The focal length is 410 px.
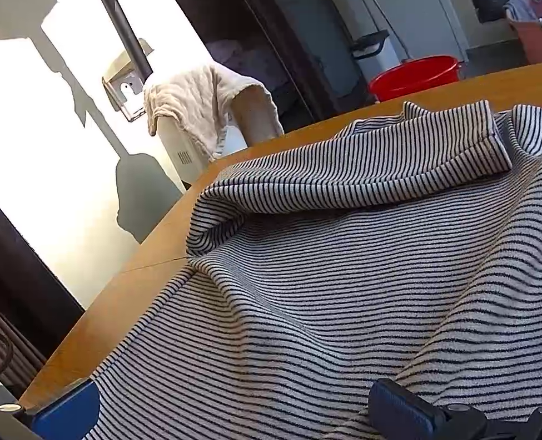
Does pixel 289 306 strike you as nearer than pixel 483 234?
No

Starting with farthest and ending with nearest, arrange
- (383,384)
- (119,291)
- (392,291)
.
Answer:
(119,291) > (392,291) > (383,384)

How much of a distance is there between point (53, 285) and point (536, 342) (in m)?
0.692

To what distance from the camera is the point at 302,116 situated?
245.0cm

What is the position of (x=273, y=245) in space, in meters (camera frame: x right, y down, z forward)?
(0.002, 0.019, 0.310)

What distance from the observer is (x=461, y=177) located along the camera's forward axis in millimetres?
255

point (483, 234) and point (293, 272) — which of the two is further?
point (293, 272)

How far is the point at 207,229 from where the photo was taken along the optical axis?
0.346m

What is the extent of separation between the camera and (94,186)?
0.748m

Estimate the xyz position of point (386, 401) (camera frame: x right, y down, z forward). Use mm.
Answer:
(35, 52, 110)

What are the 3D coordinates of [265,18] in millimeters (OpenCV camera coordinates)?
(-5, -919, 1723)

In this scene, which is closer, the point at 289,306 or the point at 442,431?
the point at 442,431

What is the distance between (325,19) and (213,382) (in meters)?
2.535

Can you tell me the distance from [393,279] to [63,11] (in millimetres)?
879

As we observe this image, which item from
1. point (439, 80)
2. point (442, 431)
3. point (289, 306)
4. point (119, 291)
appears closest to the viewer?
point (442, 431)

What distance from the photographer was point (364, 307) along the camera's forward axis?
208mm

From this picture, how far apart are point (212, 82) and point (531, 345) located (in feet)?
1.982

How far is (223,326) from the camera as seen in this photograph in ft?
0.814

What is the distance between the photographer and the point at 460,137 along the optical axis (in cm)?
26.5

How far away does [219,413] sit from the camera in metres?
0.191

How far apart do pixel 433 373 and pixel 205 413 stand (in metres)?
0.119

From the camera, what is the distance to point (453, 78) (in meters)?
1.196

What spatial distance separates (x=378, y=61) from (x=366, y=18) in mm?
564
